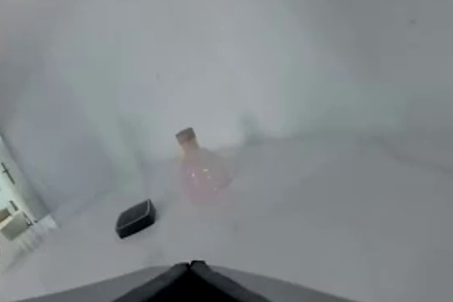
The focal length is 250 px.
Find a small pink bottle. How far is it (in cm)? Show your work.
Location: (203, 173)
Endpoints: (181, 179), (211, 151)
Apparent size = √((211 − 181)² + (179 − 151)²) = 41 px
Actual size ≈ 6.5 cm
Distance = focal length × actual size / apparent size = 250 × 6.5 / 41 = 39.6 cm
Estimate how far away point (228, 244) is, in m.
0.26
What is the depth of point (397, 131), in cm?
32.5
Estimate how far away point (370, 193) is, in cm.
22.1
